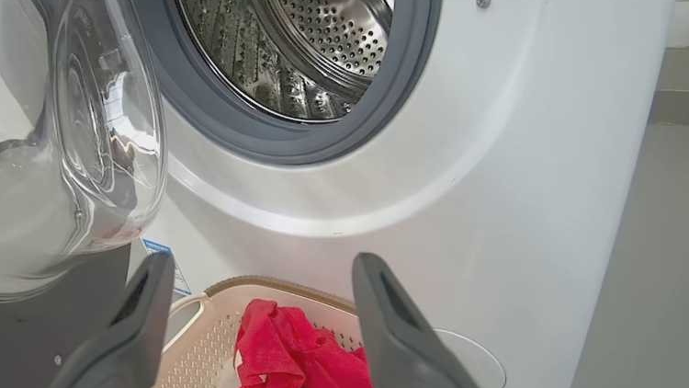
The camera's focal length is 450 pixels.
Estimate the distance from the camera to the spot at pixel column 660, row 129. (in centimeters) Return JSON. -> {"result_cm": 103.2}
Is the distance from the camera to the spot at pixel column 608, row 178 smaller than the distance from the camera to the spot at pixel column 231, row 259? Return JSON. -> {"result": true}
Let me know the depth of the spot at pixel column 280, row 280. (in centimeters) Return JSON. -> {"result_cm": 56.1}
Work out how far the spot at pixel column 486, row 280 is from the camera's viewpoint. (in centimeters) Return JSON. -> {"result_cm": 43.1}
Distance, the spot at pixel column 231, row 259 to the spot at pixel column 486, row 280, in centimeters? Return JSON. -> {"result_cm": 31.4}
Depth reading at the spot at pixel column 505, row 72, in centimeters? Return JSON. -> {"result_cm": 34.2}
